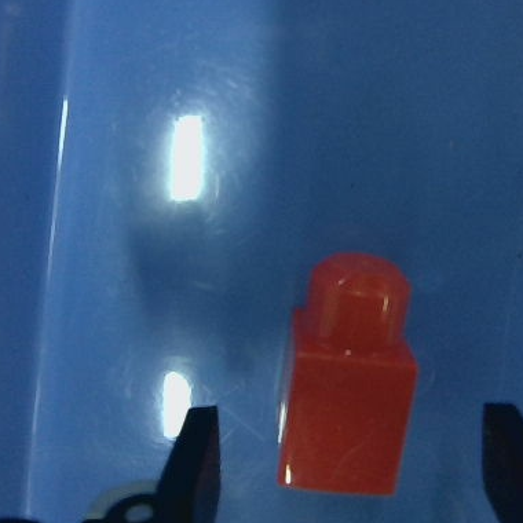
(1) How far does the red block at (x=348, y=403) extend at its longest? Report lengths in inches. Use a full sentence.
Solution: From one end to the other, the red block at (x=348, y=403) is roughly 2.5 inches.
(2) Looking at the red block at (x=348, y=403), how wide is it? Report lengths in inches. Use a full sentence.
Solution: The real width of the red block at (x=348, y=403) is roughly 1.3 inches.
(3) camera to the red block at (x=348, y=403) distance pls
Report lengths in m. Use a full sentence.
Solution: The estimated depth of the red block at (x=348, y=403) from the camera is 0.167 metres.
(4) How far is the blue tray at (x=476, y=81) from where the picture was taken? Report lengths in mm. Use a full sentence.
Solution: In this image, the depth of the blue tray at (x=476, y=81) is roughly 181 millimetres.
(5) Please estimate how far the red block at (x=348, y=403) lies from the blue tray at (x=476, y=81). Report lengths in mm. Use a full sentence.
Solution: The distance separating the red block at (x=348, y=403) and the blue tray at (x=476, y=81) is roughly 96 millimetres.
